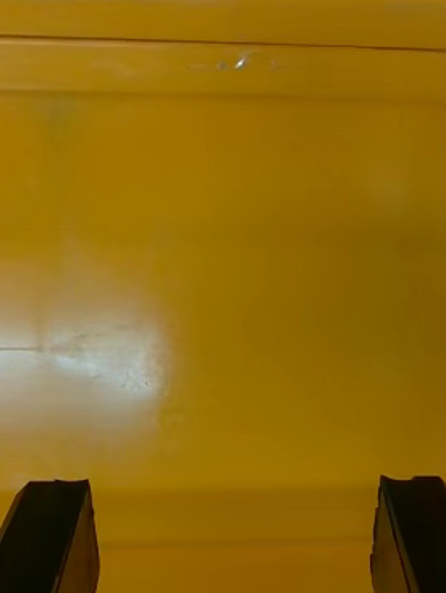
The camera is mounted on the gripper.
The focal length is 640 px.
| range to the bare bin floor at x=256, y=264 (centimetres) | 28.4 |
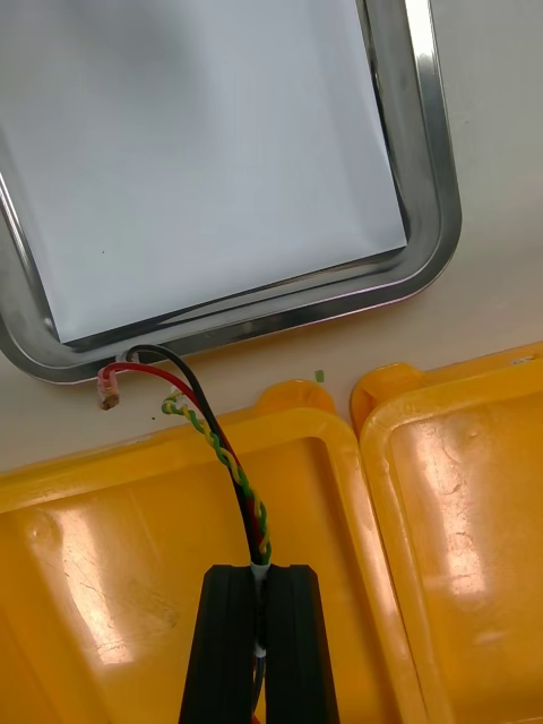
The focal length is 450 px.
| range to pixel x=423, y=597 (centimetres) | 24.5 |
